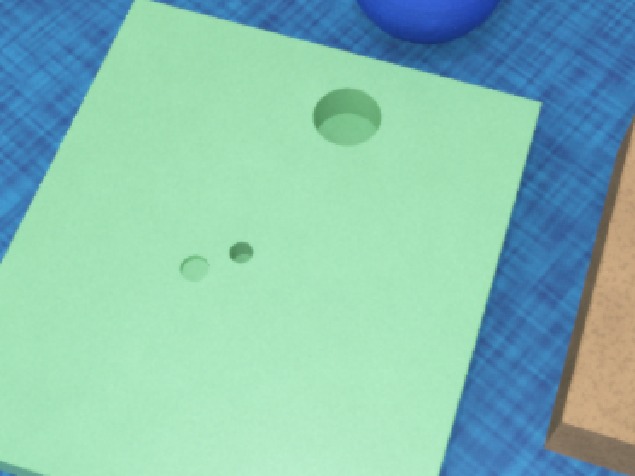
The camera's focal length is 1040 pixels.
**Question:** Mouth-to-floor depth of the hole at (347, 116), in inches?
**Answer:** 0.7

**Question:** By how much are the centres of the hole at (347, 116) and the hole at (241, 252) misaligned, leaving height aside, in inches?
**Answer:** 2.7

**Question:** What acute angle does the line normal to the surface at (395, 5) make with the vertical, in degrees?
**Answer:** 78

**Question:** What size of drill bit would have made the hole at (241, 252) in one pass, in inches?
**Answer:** 0.3

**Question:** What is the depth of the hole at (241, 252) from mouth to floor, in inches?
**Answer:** 0.4

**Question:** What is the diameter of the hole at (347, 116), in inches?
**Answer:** 1.0

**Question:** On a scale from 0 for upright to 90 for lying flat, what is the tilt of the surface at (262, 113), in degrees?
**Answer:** 90

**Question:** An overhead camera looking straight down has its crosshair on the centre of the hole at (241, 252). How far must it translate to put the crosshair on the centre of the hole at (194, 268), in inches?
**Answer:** 0.7

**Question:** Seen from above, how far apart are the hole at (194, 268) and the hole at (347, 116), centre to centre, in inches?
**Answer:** 3.3

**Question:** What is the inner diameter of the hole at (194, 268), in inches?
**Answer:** 0.4

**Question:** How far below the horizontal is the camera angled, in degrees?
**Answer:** 64

